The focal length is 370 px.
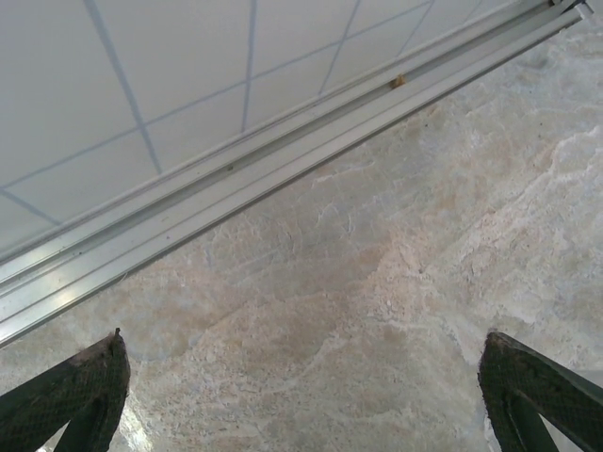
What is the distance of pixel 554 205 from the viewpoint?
26.5 cm

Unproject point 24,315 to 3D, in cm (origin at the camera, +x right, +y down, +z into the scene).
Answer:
(-14.5, 4.6, 19.2)

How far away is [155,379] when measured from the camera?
188mm

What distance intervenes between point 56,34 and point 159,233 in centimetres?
12.9

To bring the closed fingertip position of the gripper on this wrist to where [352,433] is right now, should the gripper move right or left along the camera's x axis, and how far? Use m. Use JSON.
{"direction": "right", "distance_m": 0.027}

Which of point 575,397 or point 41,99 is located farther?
point 41,99

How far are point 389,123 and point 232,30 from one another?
13.2 centimetres

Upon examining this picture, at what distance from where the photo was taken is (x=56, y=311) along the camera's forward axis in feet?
0.624

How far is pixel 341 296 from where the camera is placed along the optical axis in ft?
0.715

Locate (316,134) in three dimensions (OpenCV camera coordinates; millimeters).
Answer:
(12, -72, 283)

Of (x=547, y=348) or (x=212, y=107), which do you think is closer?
(x=212, y=107)

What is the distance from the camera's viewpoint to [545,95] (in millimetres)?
289

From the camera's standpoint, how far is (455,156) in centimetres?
25.8

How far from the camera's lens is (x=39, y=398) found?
0.064 meters

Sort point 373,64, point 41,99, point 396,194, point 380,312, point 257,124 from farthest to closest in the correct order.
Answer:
point 373,64, point 257,124, point 396,194, point 380,312, point 41,99

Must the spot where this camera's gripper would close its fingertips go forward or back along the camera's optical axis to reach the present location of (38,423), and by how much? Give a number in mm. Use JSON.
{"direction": "back", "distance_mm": 31}

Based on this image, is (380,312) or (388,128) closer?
(380,312)

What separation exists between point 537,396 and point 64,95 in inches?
6.93

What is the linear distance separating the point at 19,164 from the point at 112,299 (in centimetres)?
7.8

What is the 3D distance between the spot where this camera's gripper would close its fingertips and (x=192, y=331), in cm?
12.0

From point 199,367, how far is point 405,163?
0.588 ft

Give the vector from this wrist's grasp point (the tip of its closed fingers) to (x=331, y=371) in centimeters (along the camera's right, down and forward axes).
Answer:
(1.6, 4.8, 11.1)

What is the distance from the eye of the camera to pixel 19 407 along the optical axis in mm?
61

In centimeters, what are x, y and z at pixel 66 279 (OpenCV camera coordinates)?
(-13.3, 2.9, 20.7)

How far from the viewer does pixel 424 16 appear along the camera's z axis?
10.73 inches

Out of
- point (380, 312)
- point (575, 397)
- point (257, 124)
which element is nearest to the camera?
point (575, 397)

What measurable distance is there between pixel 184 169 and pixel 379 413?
20.2 centimetres
